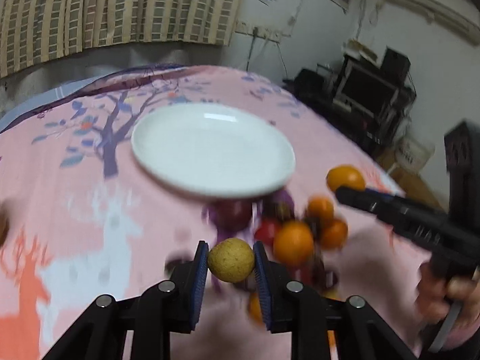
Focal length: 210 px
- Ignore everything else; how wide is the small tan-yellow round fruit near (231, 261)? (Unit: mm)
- It's about 26 millimeters across.
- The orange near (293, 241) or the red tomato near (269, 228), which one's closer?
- Pretty sure it's the orange.
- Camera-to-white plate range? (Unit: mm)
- It's 334 millimeters away.
